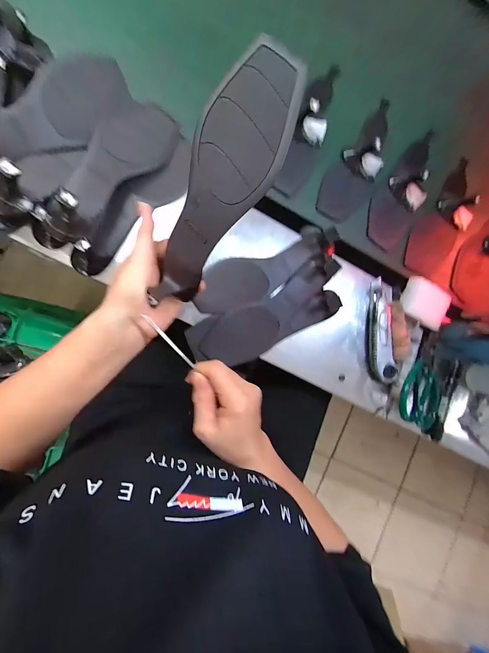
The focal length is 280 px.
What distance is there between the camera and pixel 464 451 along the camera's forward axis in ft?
1.602

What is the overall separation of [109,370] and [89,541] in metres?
0.148

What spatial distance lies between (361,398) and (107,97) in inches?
21.58

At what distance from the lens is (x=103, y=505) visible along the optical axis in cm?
19.0

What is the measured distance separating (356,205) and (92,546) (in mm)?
544

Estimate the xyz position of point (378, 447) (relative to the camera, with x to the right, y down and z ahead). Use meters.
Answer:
(0.600, 0.540, 1.237)

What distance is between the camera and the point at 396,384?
43.1cm

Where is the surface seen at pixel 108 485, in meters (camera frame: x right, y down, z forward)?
(-0.099, 0.116, 0.202)

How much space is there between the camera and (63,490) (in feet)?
0.633

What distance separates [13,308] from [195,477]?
1.863ft

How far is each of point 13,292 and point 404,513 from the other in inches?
76.83

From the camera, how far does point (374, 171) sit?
1.558 ft

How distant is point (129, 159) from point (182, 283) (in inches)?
8.22

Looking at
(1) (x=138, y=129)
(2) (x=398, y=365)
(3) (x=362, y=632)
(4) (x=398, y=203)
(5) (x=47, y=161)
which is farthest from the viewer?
(4) (x=398, y=203)

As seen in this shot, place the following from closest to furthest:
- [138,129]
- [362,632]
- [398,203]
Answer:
[362,632] < [138,129] < [398,203]

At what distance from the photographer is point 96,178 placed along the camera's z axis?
341 millimetres

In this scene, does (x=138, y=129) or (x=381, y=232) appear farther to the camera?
(x=381, y=232)

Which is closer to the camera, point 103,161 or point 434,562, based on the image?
point 103,161

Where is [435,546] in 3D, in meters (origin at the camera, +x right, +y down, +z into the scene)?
(0.893, 1.025, 1.294)

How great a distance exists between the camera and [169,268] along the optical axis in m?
0.275

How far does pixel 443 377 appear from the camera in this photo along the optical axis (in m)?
0.468

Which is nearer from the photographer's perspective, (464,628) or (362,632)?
(362,632)

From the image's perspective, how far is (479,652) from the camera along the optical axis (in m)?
1.188
